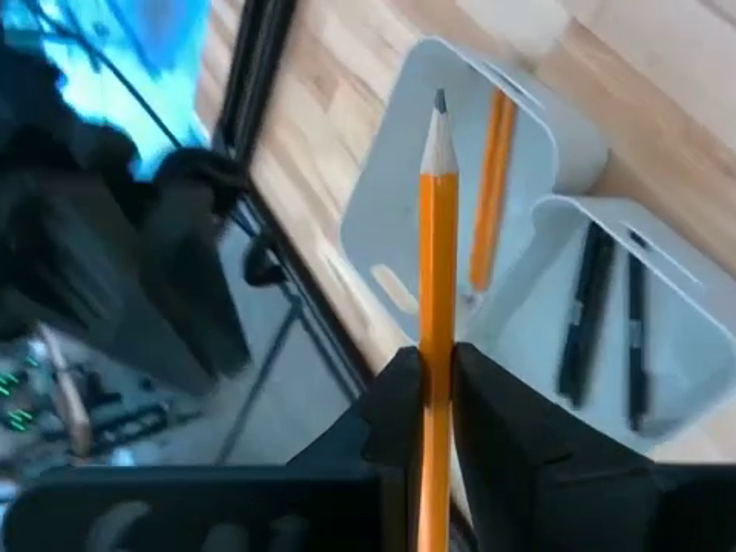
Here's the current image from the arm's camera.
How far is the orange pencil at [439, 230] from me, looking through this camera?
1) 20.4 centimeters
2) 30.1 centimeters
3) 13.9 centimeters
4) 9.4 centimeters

4) 9.4 centimeters

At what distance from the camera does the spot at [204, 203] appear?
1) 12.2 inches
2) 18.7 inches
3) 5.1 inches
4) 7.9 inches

4) 7.9 inches

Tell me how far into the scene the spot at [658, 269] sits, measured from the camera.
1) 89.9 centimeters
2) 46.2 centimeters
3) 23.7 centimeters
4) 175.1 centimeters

3) 23.7 centimeters

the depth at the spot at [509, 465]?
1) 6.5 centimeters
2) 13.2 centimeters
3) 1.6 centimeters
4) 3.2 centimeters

1) 6.5 centimeters

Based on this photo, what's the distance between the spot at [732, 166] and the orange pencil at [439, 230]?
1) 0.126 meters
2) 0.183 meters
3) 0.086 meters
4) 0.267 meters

4) 0.267 meters

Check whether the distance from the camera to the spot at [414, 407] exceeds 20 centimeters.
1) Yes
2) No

2) No

